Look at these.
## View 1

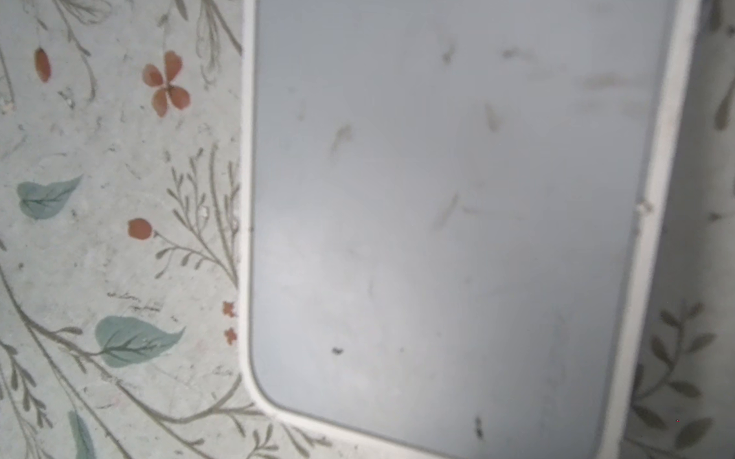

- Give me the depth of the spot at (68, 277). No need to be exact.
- 14 cm
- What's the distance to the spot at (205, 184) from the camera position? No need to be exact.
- 12 cm
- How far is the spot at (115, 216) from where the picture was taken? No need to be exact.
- 13 cm
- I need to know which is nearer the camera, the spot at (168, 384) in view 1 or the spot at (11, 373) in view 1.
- the spot at (168, 384) in view 1
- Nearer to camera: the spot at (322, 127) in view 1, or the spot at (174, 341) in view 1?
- the spot at (322, 127) in view 1
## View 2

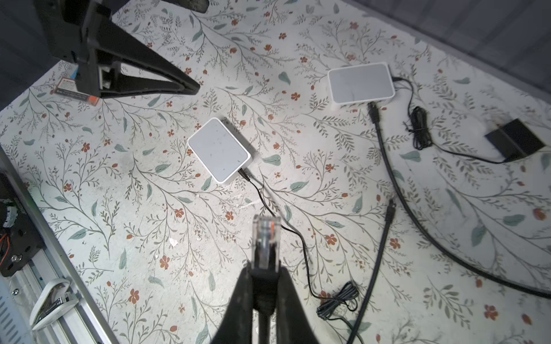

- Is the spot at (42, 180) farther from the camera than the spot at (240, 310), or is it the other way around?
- the spot at (42, 180)
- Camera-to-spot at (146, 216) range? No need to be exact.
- 33 cm
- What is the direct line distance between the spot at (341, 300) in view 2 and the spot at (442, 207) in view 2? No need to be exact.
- 20 cm
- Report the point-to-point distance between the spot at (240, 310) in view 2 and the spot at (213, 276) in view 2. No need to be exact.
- 27 cm
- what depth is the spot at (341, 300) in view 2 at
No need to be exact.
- 26 cm
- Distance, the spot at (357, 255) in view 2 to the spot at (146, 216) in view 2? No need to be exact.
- 35 cm
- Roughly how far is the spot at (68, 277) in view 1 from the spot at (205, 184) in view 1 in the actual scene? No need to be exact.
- 6 cm
